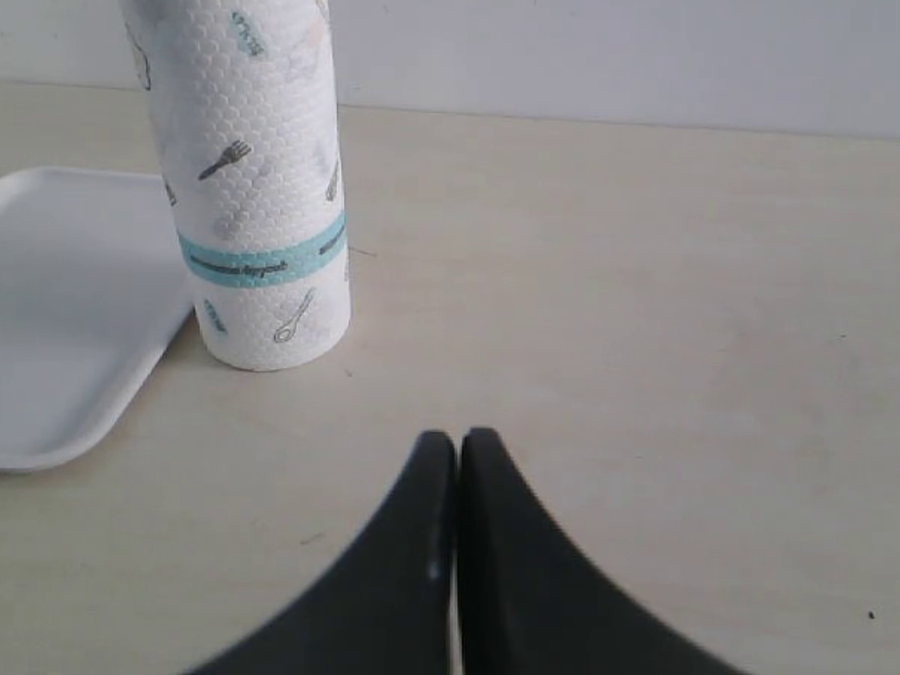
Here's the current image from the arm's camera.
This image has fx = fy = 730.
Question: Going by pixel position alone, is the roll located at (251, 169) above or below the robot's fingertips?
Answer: In the image, the roll located at (251, 169) is above the robot's fingertips.

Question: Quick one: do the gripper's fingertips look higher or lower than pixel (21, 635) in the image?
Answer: In the image, the gripper's fingertips appear higher than pixel (21, 635).

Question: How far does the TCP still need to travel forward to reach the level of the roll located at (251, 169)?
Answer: 21.4 centimetres in the pointing direction.

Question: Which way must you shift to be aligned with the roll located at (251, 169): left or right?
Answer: Left, that's it.

